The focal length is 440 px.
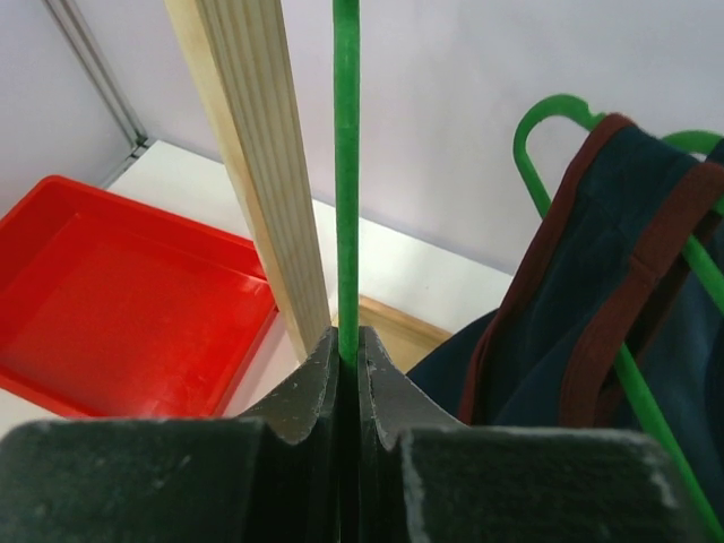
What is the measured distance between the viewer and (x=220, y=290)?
65.8cm

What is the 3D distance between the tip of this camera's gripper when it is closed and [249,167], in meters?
0.10

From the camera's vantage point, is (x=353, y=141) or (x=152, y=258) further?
(x=152, y=258)

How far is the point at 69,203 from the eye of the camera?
707 mm

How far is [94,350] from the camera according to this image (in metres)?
0.61

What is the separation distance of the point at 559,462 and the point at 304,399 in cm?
6.0

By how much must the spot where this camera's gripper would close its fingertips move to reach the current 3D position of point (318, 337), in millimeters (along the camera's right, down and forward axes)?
(-38, 40, 280)

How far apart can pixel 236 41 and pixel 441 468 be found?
0.18m

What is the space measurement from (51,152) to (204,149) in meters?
0.24

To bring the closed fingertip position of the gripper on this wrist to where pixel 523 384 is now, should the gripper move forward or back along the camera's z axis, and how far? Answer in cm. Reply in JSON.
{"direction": "forward", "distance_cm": 8.7}

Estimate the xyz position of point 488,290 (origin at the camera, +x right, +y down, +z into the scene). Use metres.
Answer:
(0.188, 0.022, 0.660)

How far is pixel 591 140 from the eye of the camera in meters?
0.23

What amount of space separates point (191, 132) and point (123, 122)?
15.4cm

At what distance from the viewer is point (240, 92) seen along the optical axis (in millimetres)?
179

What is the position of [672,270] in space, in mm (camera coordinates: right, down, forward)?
(132, -2, 187)

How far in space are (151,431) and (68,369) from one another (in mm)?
693

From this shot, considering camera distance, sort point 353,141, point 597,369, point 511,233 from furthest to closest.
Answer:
point 511,233
point 597,369
point 353,141

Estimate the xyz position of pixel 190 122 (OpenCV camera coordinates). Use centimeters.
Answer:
(-29.4, -26.1, 75.5)

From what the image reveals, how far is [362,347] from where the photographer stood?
12.0 centimetres

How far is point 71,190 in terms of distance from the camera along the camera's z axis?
676mm

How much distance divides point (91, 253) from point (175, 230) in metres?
0.16

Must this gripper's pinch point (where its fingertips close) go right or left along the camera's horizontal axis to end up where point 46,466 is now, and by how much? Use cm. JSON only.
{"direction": "left", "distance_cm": 1.9}

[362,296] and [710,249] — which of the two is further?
[362,296]

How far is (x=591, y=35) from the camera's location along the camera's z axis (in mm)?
373

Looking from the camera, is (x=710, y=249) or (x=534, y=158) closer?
(x=710, y=249)

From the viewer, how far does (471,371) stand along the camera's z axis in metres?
0.33

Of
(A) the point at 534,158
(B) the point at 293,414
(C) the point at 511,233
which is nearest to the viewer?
(B) the point at 293,414
